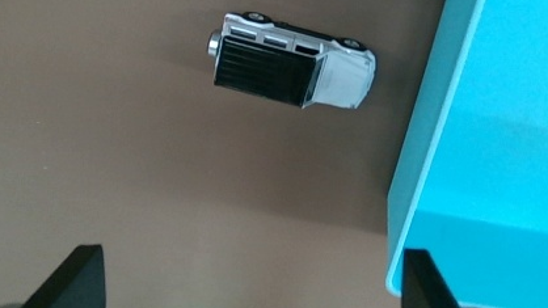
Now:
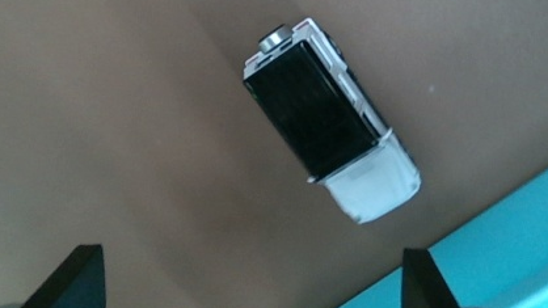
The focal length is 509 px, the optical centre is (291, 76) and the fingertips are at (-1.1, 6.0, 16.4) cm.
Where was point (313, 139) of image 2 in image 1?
[277, 85]
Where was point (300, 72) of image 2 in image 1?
[237, 55]
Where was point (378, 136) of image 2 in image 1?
[315, 54]
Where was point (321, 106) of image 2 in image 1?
[263, 65]
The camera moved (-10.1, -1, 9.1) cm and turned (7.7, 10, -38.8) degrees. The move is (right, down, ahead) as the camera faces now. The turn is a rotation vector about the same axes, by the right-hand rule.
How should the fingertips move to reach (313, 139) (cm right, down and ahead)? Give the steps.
Match in image 1: (277, 85)
Lens distortion: small
Without the rotation = (277, 85) rotated by (-7.7, -10, 38.8) degrees = (167, 109)
Disparity in x = 167 - 313 = -146 px
Pixels from centre = 167 - 291 = -124 px
Depth = (focal length * move right - pixels from centre * move ahead) / disparity = (509 * (-10.1) - (-124) * 9.1) / (-146) = (-5140.9 - (-1128.4)) / (-146) = -4012.5 / (-146) = 27.5 cm
Right of the camera = (x - centre x) * depth / focal length = (313 - 291) * 27.5 / 509 = 1.2 cm
Down from the camera = (y - centre y) * depth / focal length = (139 - 76) * 27.5 / 509 = 3.4 cm
From the fingertips = (right, down, depth) - fingertips = (1.2, 3.4, 27.5) - (-1.1, 6.0, 16.4) = (2.3, -2.6, 11.1) cm
Would the fingertips close on that exact spot? no
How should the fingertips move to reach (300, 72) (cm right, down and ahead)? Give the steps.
Match in image 1: (237, 55)
Lens distortion: small
Without the rotation = (237, 55) rotated by (-7.7, -10, 38.8) degrees = (155, 59)
Disparity in x = 155 - 300 = -145 px
Pixels from centre = 155 - 291 = -136 px
Depth = (focal length * move right - pixels from centre * move ahead) / disparity = (509 * (-10.1) - (-136) * 9.1) / (-145) = (-5140.9 - (-1237.6)) / (-145) = -3903.3 / (-145) = 26.9 cm
Right of the camera = (x - centre x) * depth / focal length = (300 - 291) * 26.9 / 509 = 0.5 cm
Down from the camera = (y - centre y) * depth / focal length = (72 - 76) * 26.9 / 509 = -0.2 cm
From the fingertips = (right, down, depth) - fingertips = (0.5, -0.2, 26.9) - (-1.1, 6.0, 16.4) = (1.6, -6.2, 10.5) cm
Would the fingertips close on that exact spot? no
